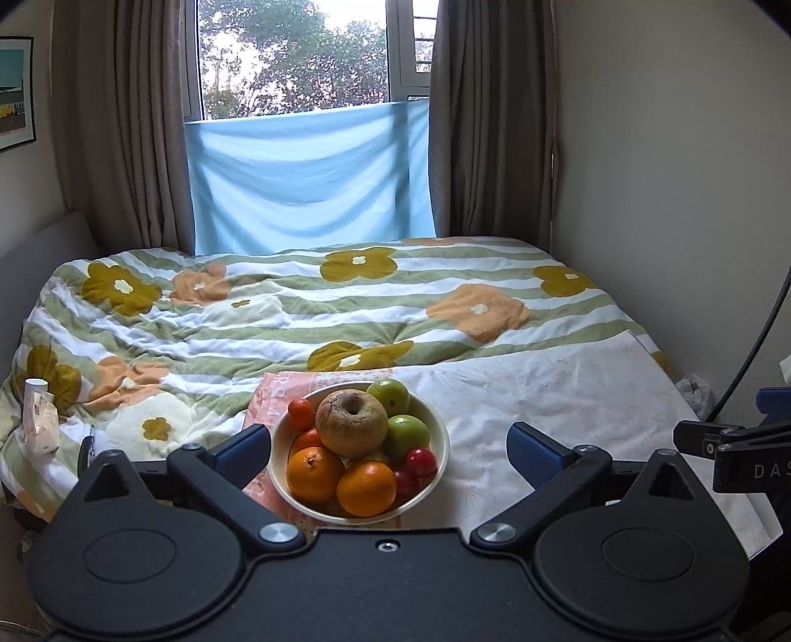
Can you estimate how far the orange at column 366, row 487 is from the white cloth at column 602, row 393? 370 mm
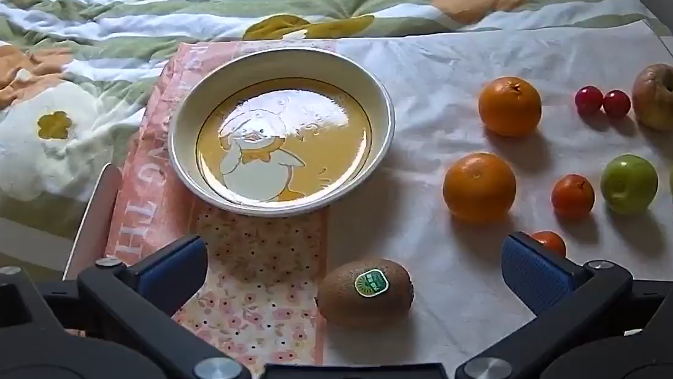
Can you estimate how far the flowered quilt at column 40, row 32 is from the kiwi at column 370, row 293? 1017 mm
